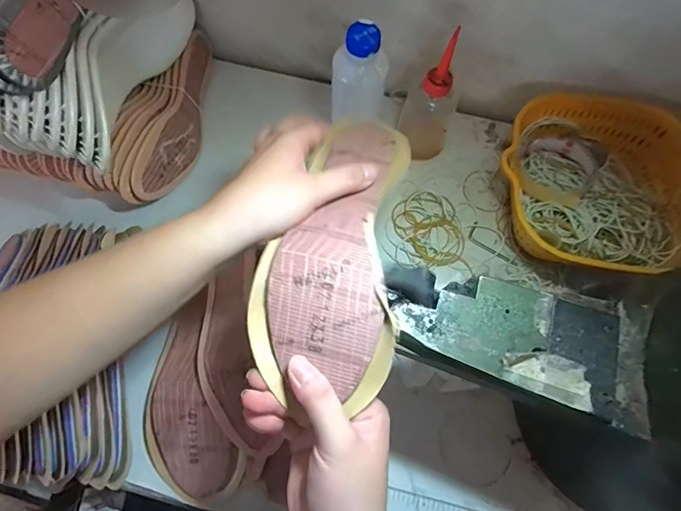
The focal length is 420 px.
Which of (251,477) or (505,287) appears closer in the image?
(505,287)

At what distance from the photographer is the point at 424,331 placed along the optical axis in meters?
0.286

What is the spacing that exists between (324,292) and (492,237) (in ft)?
0.967

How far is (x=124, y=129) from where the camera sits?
0.458 m

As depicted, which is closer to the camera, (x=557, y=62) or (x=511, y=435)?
(x=511, y=435)

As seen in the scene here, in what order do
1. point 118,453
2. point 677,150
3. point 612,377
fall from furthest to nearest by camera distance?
point 677,150 > point 118,453 > point 612,377

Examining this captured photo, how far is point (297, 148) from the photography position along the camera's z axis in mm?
311

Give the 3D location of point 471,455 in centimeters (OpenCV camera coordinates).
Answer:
(13.3, 20.4, 42.7)

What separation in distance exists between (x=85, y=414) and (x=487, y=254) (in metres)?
0.450

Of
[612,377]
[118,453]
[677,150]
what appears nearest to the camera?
[612,377]

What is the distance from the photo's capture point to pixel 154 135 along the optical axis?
45.7 centimetres

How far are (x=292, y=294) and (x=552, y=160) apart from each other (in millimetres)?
365

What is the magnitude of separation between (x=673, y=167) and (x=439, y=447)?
1.384 ft

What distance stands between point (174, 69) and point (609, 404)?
54.1 centimetres

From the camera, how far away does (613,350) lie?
0.282 meters

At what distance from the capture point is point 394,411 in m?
0.443

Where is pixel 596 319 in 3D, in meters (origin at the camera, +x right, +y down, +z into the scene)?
(0.176, 0.044, 0.288)

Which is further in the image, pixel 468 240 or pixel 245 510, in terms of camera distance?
pixel 468 240

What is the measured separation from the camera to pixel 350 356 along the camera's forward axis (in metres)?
0.278

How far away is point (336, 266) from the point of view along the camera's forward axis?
0.289 meters

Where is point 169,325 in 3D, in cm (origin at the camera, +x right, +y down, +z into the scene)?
(-18.8, 7.7, 46.1)

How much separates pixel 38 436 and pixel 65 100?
0.972 feet

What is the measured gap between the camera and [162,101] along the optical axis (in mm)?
486
